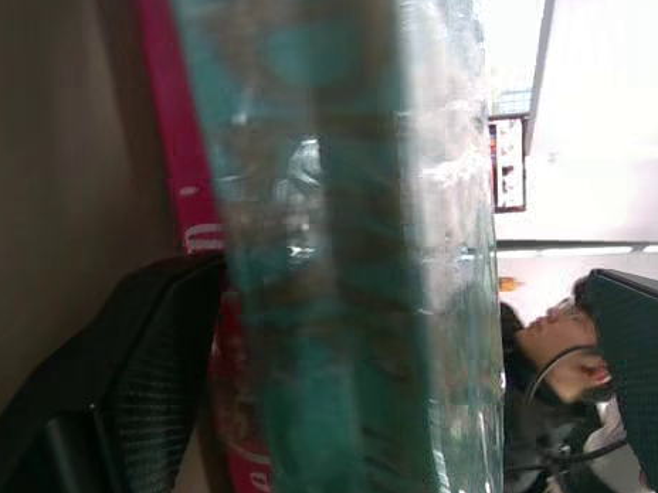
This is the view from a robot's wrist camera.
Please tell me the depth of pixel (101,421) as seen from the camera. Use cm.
6.2 cm
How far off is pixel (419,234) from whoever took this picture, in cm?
7.8 cm
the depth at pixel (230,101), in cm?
7.9 cm
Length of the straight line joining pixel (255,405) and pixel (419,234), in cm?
4.1 cm
